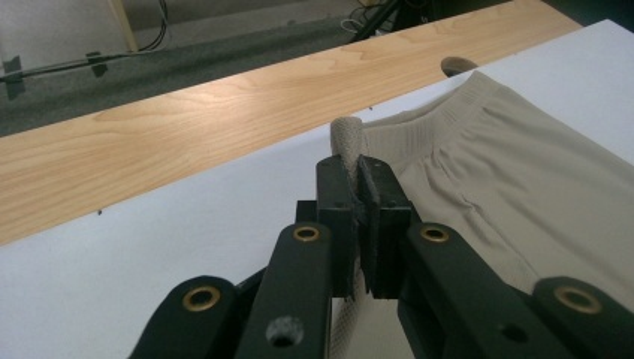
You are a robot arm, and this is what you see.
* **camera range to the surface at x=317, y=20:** 160.5 centimetres
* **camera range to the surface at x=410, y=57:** 35.2 centimetres
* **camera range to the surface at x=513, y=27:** 42.1 centimetres
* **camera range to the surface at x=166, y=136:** 24.9 centimetres
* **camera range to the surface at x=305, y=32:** 154.0 centimetres
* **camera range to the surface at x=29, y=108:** 109.5 centimetres
